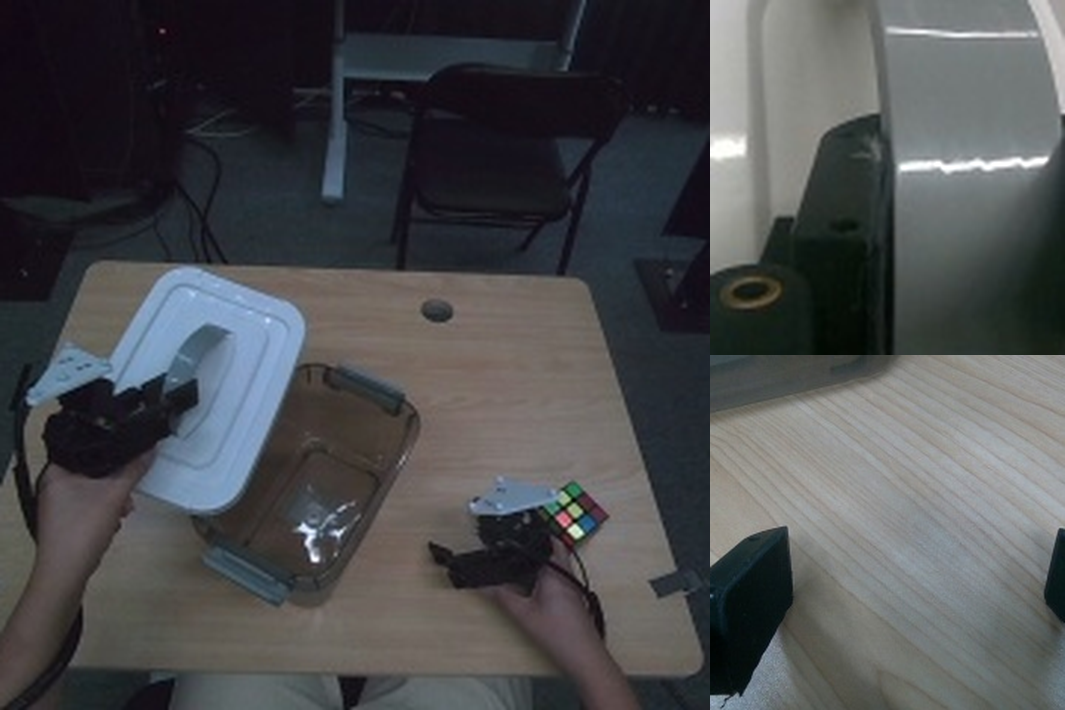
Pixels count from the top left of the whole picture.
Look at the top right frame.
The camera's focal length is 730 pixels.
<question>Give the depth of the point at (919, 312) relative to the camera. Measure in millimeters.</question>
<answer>89</answer>
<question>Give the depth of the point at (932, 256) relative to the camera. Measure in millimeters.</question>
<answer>90</answer>
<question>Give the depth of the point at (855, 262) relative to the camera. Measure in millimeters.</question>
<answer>79</answer>
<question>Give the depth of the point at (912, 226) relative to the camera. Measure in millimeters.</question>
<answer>90</answer>
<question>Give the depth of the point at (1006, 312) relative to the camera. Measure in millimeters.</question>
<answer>92</answer>
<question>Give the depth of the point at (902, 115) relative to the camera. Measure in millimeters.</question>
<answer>95</answer>
